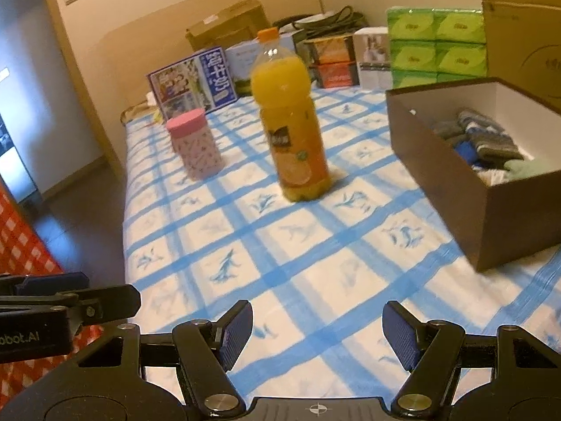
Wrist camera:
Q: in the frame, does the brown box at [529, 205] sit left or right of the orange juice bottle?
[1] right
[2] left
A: 1
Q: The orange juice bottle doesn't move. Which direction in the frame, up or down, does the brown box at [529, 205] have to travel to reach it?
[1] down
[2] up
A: 2
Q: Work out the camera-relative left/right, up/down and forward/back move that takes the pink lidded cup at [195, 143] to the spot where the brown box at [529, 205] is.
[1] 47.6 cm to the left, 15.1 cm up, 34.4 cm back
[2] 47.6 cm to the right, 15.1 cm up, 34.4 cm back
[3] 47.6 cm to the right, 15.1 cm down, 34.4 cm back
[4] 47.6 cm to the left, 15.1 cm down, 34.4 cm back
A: 3
